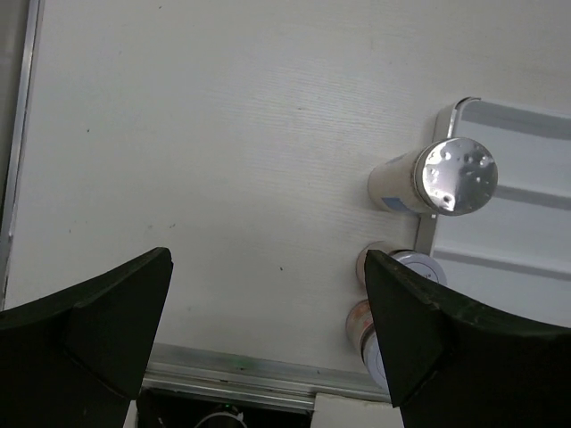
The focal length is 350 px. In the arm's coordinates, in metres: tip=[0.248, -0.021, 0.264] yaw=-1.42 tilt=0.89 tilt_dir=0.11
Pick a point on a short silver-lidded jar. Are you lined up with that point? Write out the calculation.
Short silver-lidded jar: at (447, 177)
Going straight down, the gripper lands at: (264, 231)
Gap right in the image ~ 0.133 m
Gap up in the image ~ 0.045 m
Image right, in the arm's axes = (cos(yaw), sin(yaw)) = (cos(-1.42), sin(-1.42)) = (0.150, -0.989)
Image up, in the arm's axes = (-sin(yaw), cos(yaw)) = (0.989, 0.150)
Move = gap right * image right + gap up * image up = 0.133 * (0.150, -0.989) + 0.045 * (0.989, 0.150) = (0.064, -0.125) m
New position = tip + move = (0.248, -0.021) + (0.064, -0.125) = (0.312, -0.146) m
Length of the move = sqrt(0.064**2 + (-0.125)**2) = 0.140 m
Lined up (within 0.02 m)? 0.140 >= 0.02, so no
